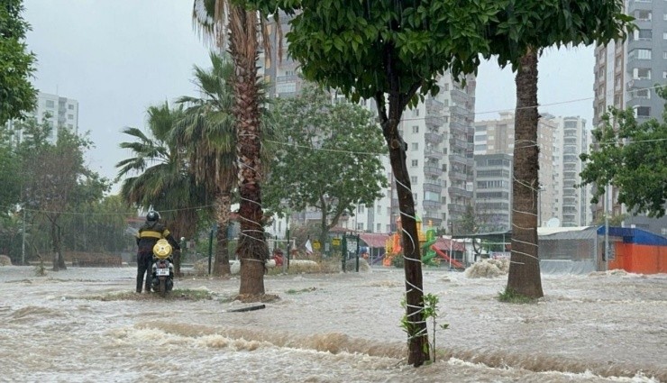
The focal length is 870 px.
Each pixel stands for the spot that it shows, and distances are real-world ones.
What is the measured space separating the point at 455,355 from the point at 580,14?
3432 mm

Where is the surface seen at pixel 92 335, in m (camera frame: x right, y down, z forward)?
(-3.19, 1.91, 11.53)

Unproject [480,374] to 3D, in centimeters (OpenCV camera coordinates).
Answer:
(128, 160, 759)

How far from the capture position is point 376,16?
665 centimetres

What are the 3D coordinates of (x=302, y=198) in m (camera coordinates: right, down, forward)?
(-1.65, 0.38, 46.09)

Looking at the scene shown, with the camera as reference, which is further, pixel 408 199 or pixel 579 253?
pixel 579 253

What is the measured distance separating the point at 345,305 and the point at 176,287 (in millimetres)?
8428

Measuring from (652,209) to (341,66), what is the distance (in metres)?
32.0

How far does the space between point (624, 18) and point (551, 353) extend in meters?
3.20

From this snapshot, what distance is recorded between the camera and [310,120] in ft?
156

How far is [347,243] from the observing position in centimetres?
4125

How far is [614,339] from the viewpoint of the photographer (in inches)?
380

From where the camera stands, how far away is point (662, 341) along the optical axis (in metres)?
9.51

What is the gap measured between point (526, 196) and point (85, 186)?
42847mm

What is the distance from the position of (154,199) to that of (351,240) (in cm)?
1265

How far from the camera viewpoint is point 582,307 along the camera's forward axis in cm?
1480

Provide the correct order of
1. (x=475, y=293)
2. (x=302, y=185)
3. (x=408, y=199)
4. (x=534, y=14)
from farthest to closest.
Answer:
1. (x=302, y=185)
2. (x=475, y=293)
3. (x=408, y=199)
4. (x=534, y=14)

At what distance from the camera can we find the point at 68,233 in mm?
54062

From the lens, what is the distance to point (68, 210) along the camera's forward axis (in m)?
52.7

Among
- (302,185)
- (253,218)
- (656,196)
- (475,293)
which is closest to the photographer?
(253,218)

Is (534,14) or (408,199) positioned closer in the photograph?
(534,14)

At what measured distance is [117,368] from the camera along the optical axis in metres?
8.91
